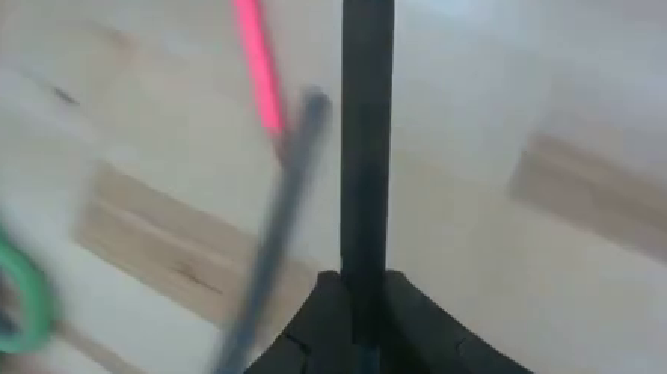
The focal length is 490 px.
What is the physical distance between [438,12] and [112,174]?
14.1cm

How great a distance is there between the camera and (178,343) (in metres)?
0.195

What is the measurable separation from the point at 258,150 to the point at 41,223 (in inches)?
4.29

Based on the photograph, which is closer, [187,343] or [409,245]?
[409,245]

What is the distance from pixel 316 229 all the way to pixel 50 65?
0.137 meters

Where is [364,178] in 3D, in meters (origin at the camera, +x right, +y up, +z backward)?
(0.006, 0.001, -0.094)

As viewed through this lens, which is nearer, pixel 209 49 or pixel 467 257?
pixel 467 257

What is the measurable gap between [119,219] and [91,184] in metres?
0.020

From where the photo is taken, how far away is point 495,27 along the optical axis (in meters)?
0.163

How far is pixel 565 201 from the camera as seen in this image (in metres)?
0.158

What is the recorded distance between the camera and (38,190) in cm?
21.1

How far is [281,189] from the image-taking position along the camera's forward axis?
18.2cm

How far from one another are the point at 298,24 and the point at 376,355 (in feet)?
0.423

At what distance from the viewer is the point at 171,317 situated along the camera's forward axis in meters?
0.195

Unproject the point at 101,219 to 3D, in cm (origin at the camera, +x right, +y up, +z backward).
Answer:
(-9.8, -1.4, -20.3)

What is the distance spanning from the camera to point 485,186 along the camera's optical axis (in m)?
0.164

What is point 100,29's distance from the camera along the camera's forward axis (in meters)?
0.202

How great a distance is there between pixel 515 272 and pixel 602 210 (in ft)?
0.106

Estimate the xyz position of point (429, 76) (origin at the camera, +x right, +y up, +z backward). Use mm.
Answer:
(32, 37, -168)

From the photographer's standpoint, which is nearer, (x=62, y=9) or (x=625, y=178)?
(x=625, y=178)

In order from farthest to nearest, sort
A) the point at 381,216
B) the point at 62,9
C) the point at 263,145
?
1. the point at 62,9
2. the point at 263,145
3. the point at 381,216

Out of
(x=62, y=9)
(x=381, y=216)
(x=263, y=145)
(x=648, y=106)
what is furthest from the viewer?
(x=62, y=9)

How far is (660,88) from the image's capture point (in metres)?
0.151
